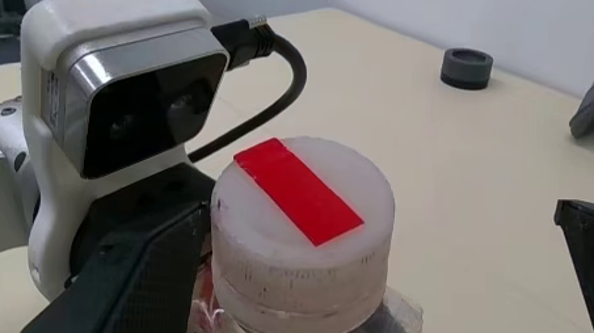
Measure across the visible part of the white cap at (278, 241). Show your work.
Actual size: about 3.6 cm
Edges: (213, 241), (390, 241)
Apparent size = 390 - 213 = 177 px
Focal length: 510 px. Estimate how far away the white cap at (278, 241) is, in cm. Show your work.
Distance from the camera = focal length * actual size / apparent size = 510 * 3.6 / 177 = 10.4 cm
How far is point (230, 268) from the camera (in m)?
0.103
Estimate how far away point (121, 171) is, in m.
0.160
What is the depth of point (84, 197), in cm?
15.6
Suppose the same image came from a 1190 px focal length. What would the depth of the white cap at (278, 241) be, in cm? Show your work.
Distance from the camera = focal length * actual size / apparent size = 1190 * 3.6 / 177 = 24.2 cm
